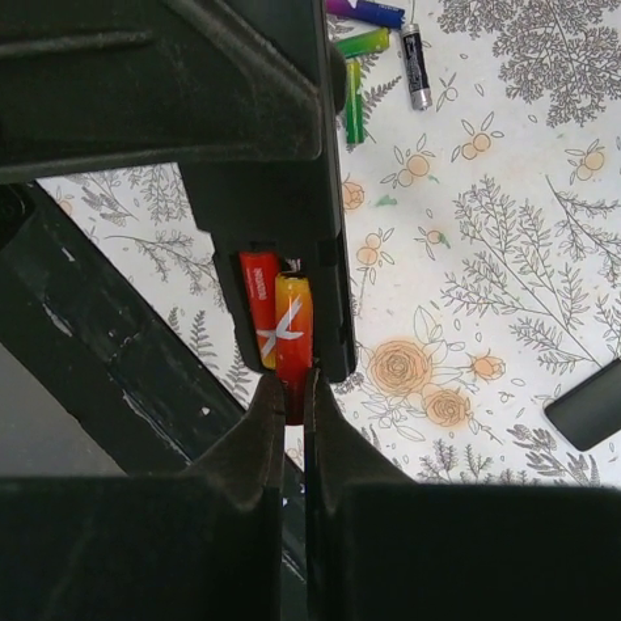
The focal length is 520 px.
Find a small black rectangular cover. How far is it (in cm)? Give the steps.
Pixel: (598, 404)
Edges: (585, 380), (619, 430)
Apparent size = sqrt((619 - 585)^2 + (430 - 380)^2) = 60 px
Actual size: about 3.9 cm
Distance = focal length * actual size / apparent size = 520 * 3.9 / 60 = 33.8 cm
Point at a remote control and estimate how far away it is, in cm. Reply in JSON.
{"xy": [275, 210], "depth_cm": 12.1}
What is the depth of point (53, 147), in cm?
10.8
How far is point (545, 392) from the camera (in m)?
0.325
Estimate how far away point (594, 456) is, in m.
0.332
